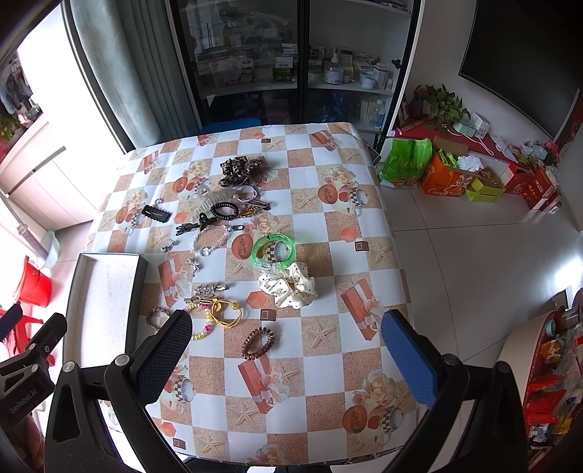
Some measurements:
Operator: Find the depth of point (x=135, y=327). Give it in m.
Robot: 0.337 meters
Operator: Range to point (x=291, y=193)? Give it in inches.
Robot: 18.4 inches
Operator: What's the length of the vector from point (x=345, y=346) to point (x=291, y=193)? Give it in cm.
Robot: 31.9 centimeters
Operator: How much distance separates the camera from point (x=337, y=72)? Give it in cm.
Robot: 71.9 centimeters
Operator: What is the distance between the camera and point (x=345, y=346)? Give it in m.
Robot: 0.328 meters
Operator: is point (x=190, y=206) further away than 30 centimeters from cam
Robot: yes
